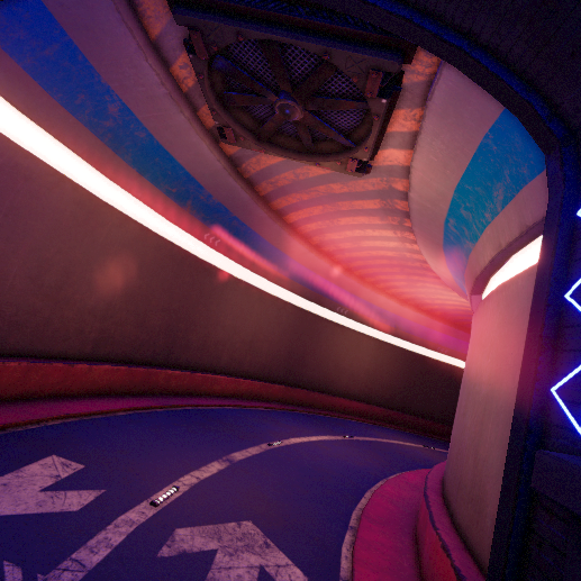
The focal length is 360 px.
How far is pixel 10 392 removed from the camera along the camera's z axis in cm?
1192

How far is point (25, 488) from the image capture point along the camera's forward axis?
7.83 metres

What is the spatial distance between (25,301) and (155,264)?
6255 millimetres

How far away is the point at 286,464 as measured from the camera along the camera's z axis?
14652 mm

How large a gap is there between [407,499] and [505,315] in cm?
930

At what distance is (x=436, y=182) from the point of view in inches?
444

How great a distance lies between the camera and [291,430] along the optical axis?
2076 centimetres

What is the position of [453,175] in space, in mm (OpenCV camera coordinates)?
(4771, -3371, 10390)

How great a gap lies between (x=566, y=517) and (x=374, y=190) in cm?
1322

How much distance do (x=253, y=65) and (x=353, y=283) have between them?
22015 millimetres

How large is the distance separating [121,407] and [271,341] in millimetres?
14057

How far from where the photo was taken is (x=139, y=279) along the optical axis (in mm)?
17007

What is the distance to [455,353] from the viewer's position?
40230 mm

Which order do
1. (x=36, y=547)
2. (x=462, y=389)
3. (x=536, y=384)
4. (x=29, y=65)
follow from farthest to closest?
(x=462, y=389)
(x=29, y=65)
(x=36, y=547)
(x=536, y=384)

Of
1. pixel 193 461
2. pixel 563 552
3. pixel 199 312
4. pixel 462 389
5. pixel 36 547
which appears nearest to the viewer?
pixel 563 552

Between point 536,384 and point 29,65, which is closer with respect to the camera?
point 536,384

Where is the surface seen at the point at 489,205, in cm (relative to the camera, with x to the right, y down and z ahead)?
(545, -236, 977)

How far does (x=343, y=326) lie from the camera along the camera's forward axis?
33.8m

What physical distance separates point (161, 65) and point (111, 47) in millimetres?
1477

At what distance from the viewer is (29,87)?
965cm

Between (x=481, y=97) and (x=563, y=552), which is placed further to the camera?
(x=481, y=97)

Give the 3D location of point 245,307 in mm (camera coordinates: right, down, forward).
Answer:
(-3127, 1127, 25065)

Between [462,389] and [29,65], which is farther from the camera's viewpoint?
[462,389]
